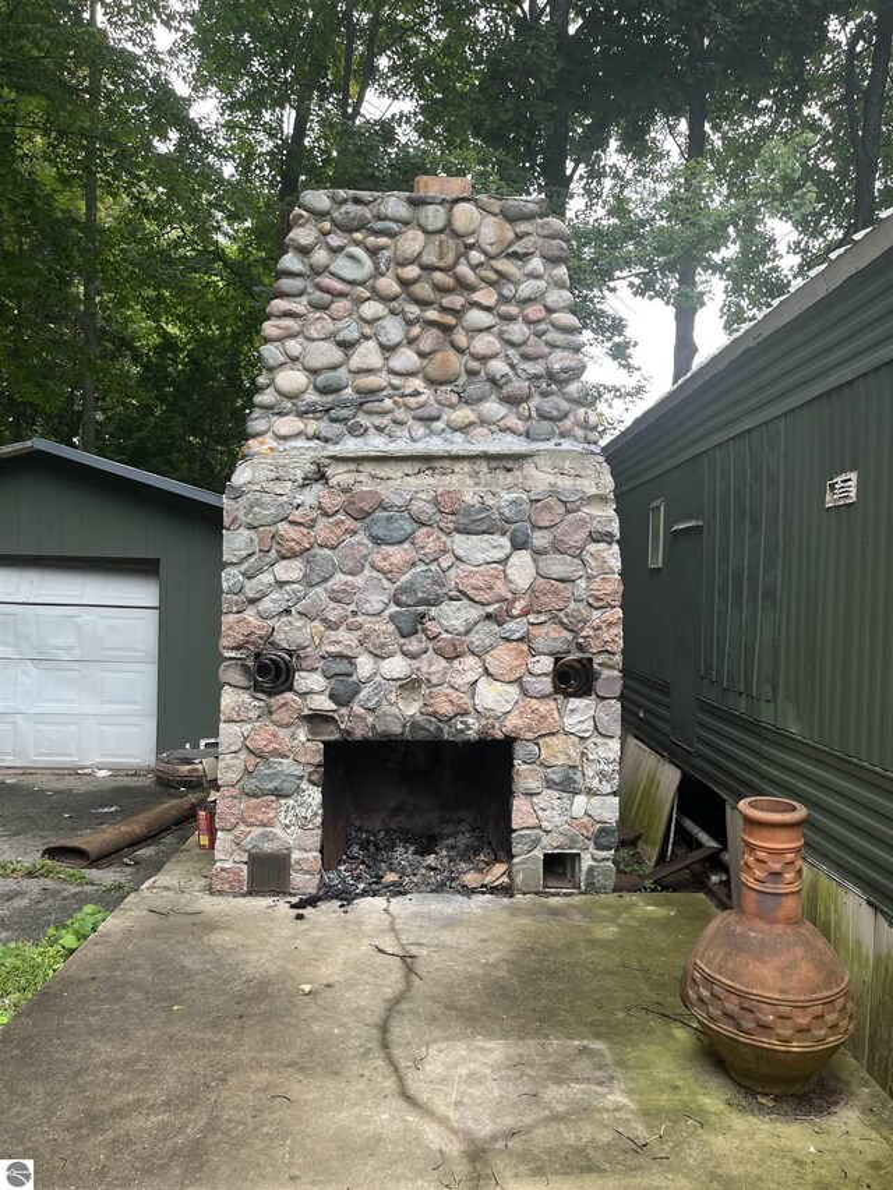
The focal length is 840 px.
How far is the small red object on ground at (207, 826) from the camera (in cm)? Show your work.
Edges: (207, 801), (207, 851)
Physical size ≈ 32.1 cm
Size in pixels = 851 - 801 = 50 px
Distance from the camera = focal length · physical size / size in pixels = 840 · 32.1 / 50 = 539.3 cm
